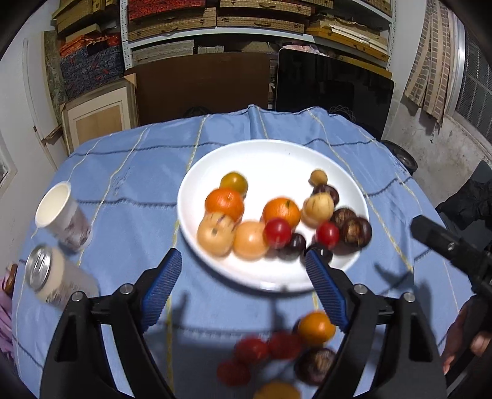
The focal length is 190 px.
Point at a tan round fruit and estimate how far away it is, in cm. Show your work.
Position in the image: (216, 233)
Edges: (210, 253), (221, 213)
Size in pixels = sqrt((221 - 210)^2 + (253 - 213)^2) = 41 px
Actual size: about 4.2 cm
Depth = focal length * actual size / size in pixels = 190 * 4.2 / 41 = 19.5 cm
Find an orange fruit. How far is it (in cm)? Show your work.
Position in the image: (226, 201)
Edges: (207, 196), (243, 209)
Size in pixels = sqrt((243 - 207)^2 + (209 - 196)^2) = 38 px
Actual size: about 4.4 cm
Depth = focal length * actual size / size in pixels = 190 * 4.4 / 38 = 22.0 cm
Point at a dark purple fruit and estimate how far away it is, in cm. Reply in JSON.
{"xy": [356, 233], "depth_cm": 17.5}
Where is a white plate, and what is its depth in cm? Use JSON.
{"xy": [275, 168], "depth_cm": 31.4}
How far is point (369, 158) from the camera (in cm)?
36.2
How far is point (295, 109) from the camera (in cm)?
107.4
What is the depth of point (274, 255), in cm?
20.9
